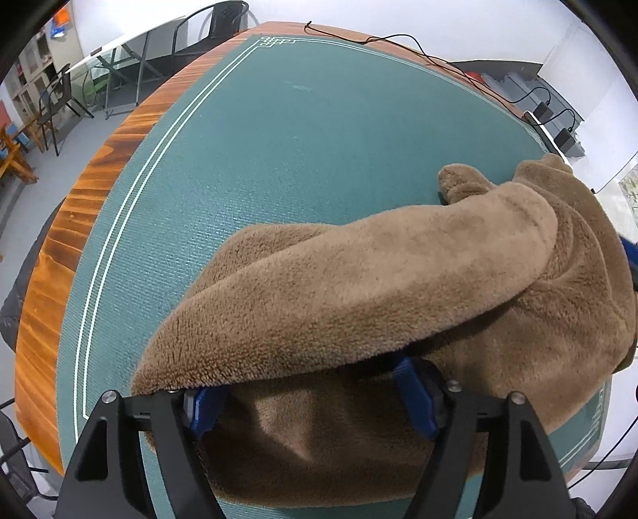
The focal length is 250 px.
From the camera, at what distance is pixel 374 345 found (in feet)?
0.264

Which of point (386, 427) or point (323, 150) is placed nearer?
point (386, 427)

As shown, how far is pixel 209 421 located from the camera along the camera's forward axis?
72mm

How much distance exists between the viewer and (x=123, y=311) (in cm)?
13.3

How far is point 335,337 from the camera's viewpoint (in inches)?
3.13

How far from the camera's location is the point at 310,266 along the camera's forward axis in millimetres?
94

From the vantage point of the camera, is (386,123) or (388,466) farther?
(386,123)

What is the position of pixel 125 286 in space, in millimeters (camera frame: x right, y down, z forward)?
(-137, 10, 139)

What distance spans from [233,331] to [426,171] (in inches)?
9.00

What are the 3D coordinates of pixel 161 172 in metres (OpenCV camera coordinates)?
(-0.137, -0.090, 0.175)

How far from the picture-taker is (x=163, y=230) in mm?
157

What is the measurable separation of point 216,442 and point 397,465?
0.096m

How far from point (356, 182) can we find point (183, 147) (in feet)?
0.544

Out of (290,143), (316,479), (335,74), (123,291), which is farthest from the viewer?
(335,74)

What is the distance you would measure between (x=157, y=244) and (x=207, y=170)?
75 millimetres

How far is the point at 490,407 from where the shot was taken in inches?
2.41

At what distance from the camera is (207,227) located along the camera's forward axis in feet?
0.532
